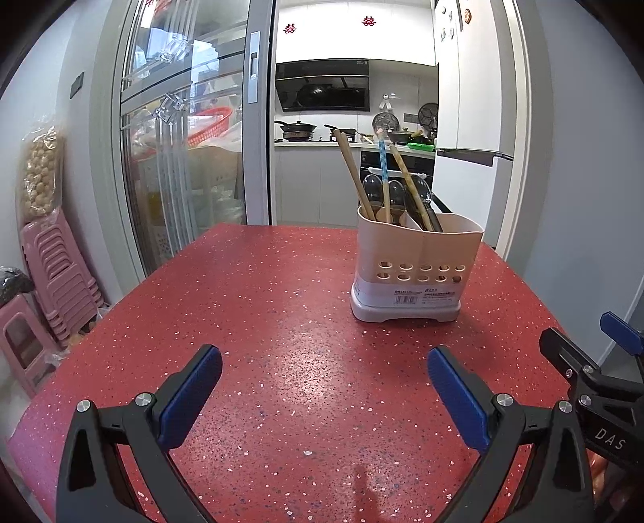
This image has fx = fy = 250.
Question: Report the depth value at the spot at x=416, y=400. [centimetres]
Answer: About 20.8 centimeters.

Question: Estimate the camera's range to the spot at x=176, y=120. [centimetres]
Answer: About 56.5 centimeters.

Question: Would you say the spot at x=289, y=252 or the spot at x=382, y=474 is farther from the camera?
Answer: The spot at x=289, y=252.

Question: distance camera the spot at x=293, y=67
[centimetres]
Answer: About 162.8 centimeters.

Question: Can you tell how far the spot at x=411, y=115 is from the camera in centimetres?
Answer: About 191.6 centimeters.

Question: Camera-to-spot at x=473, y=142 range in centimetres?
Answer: About 67.0 centimeters.

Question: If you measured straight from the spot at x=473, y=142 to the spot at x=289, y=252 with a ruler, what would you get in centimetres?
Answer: About 74.9 centimeters.

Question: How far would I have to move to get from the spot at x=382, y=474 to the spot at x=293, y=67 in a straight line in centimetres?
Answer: About 252.0 centimeters.

